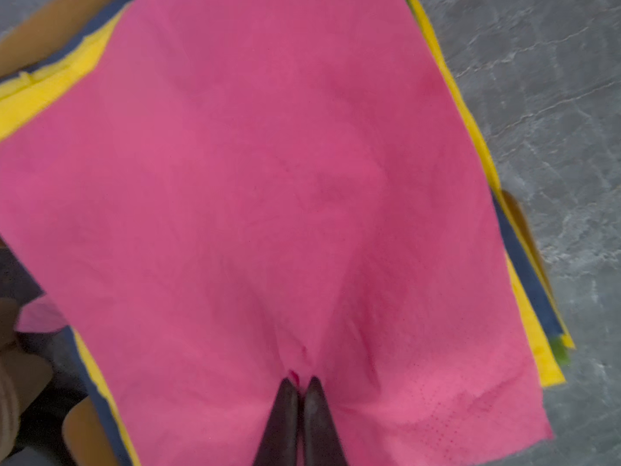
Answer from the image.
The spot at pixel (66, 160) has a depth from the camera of 118 mm.
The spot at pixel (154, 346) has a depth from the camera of 125 mm.
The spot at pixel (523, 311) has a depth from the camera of 113 mm.
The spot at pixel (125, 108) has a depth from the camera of 117 mm.
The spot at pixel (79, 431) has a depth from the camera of 133 mm.
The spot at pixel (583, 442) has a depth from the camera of 176 mm.
